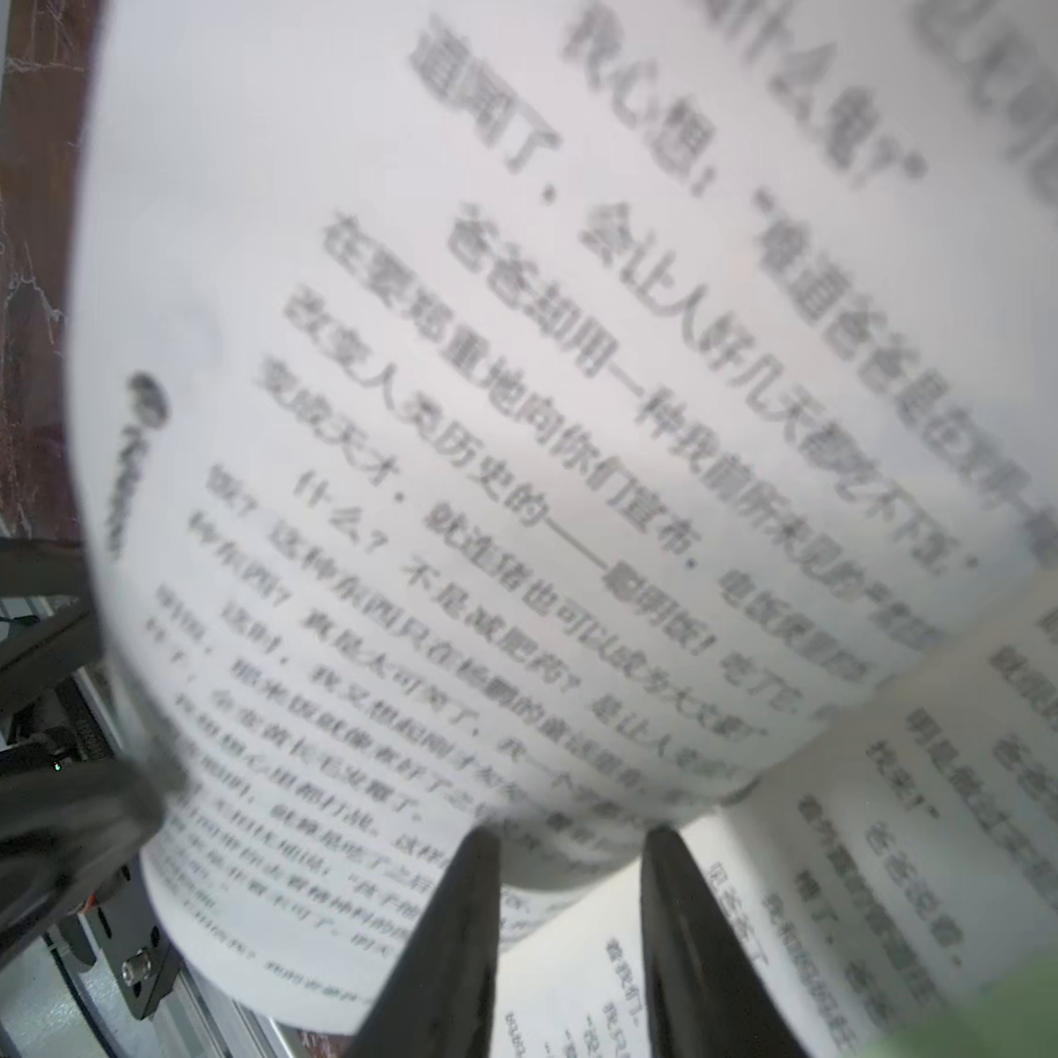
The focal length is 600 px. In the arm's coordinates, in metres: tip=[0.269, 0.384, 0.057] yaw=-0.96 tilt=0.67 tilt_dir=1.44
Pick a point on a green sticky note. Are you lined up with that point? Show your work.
Green sticky note: at (1044, 1011)
Spot straight below the gripper: (571, 859)
Error right in the picture ≈ 0.065 m
Error up in the picture ≈ -0.017 m
Picture right, in the arm's axes = (cos(yaw), sin(yaw)) = (cos(-0.96), sin(-0.96)) = (0.574, -0.819)
Picture up, in the arm's axes = (-sin(yaw), cos(yaw)) = (0.819, 0.574)
Move = error right * picture right + error up * picture up = 0.065 * (0.574, -0.819) + (-0.017) * (0.819, 0.574) = (0.023, -0.063) m
New position = tip + move = (0.269, 0.384) + (0.023, -0.063) = (0.292, 0.321) m
Distance to move = sqrt(0.023^2 + (-0.063)^2) = 0.067 m
Lined up (within 0.02 m)? 0.067 >= 0.02, so no
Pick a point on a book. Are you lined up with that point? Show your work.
Book: at (733, 420)
Spot straight below the gripper: (571, 859)
Error right in the picture ≈ 0.032 m
Error up in the picture ≈ 0.061 m
Picture right, in the arm's axes = (cos(yaw), sin(yaw)) = (cos(-0.96), sin(-0.96)) = (0.574, -0.819)
Picture up, in the arm's axes = (-sin(yaw), cos(yaw)) = (0.819, 0.574)
Move = error right * picture right + error up * picture up = 0.032 * (0.574, -0.819) + 0.061 * (0.819, 0.574) = (0.068, 0.009) m
New position = tip + move = (0.269, 0.384) + (0.068, 0.009) = (0.337, 0.393) m
Distance to move = sqrt(0.068^2 + 0.009^2) = 0.069 m
Lined up (within 0.02 m)? 0.069 >= 0.02, so no
